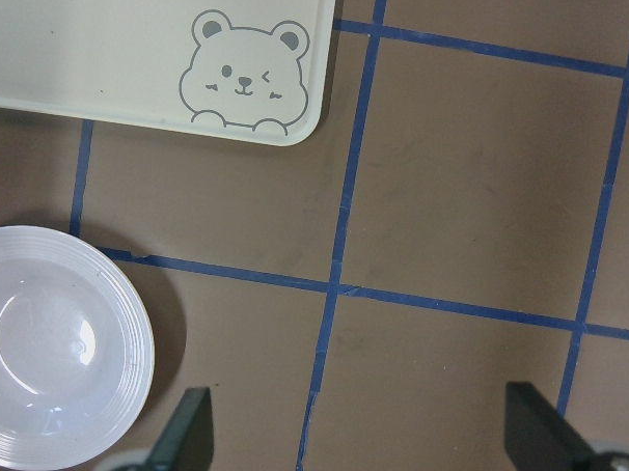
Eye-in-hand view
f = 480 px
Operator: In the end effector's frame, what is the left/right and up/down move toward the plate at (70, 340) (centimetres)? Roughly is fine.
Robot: left by 24, then down by 8
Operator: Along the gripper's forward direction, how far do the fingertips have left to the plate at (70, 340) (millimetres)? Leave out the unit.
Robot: 280
